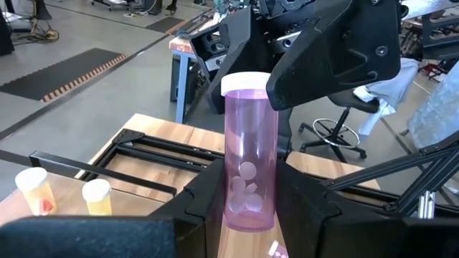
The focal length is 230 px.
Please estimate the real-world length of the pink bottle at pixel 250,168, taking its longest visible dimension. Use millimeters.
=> approx. 65 millimeters
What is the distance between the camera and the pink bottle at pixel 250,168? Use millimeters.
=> approx. 96 millimeters
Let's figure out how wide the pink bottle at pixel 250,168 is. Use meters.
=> approx. 0.022 meters
